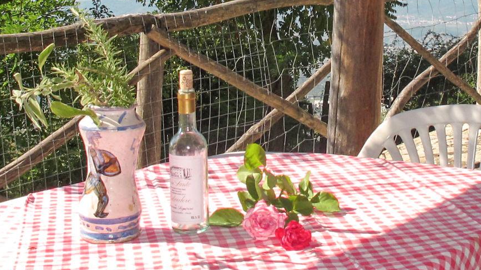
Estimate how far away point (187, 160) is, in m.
1.609
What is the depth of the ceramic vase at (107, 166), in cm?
154.7
